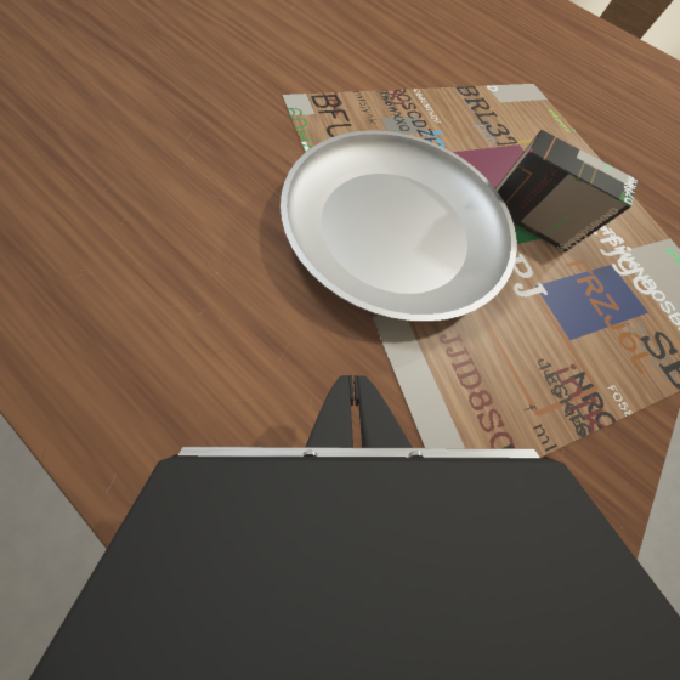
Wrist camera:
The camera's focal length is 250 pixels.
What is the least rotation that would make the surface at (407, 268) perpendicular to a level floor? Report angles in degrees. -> 90
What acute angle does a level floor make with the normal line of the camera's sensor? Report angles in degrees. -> 69
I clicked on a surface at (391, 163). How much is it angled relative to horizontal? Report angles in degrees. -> 22
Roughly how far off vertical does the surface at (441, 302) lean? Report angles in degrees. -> 63
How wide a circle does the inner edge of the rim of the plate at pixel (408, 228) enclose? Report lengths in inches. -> 7.4
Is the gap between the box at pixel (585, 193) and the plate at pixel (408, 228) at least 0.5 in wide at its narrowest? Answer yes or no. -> no
